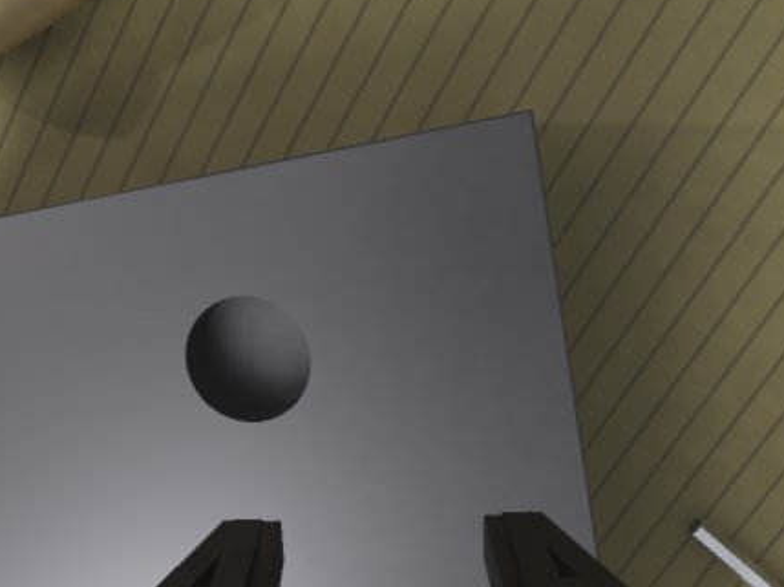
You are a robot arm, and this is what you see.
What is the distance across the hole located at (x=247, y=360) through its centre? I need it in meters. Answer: 0.022
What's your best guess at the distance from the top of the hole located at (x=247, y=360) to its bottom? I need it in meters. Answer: 0.009
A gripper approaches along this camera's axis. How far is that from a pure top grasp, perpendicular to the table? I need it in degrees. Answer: 12
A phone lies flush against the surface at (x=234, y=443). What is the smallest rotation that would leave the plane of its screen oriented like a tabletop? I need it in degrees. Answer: 0
